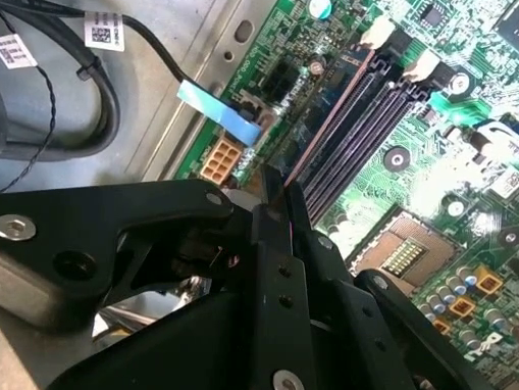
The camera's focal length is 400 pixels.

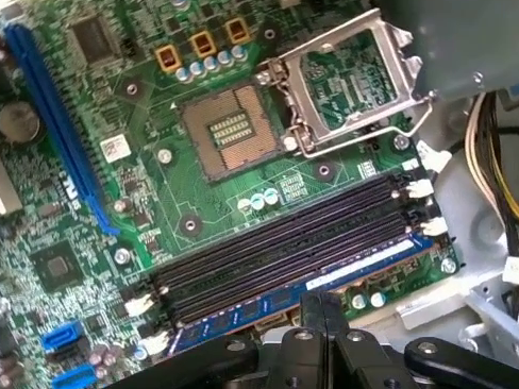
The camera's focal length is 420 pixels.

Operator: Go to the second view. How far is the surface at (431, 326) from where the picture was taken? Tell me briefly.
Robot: About 24.2 centimeters.
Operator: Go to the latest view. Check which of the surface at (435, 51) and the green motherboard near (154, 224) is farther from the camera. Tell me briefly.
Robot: The green motherboard near (154, 224) is the more distant one.
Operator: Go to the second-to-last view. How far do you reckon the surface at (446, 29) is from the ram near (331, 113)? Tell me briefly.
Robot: Approximately 5.5 centimeters.
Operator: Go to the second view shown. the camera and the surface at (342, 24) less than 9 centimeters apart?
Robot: no
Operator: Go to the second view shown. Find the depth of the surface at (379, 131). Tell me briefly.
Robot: Estimated at 19.6 centimeters.
